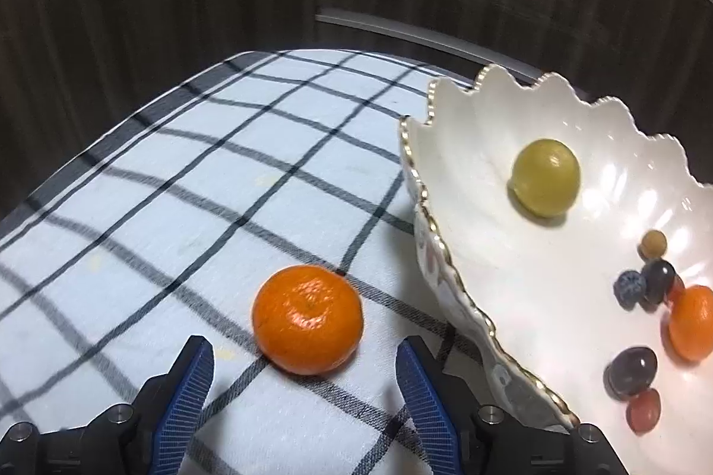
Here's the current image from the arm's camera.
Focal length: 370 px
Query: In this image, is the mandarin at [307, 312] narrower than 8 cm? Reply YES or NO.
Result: YES.
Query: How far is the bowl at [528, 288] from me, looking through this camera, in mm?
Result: 168 mm.
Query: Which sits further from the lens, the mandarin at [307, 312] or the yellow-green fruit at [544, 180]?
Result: The yellow-green fruit.
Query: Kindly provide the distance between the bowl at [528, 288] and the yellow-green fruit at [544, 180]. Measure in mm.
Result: 65 mm.
